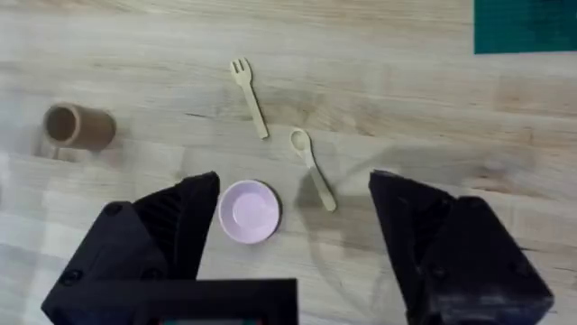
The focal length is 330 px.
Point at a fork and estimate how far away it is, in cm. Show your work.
Location: (243, 77)
Edge pixels: (236, 59), (267, 137)
Apparent size = √((267 - 236)² + (137 - 59)²) = 84 px
True size ≈ 11.3 cm
Distance = focal length × true size / apparent size = 330 × 11.3 / 84 = 44.4 cm
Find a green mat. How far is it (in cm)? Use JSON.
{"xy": [525, 25], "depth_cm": 37.5}
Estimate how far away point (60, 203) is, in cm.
48.0
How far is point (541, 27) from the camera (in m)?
0.372
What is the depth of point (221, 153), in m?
0.437
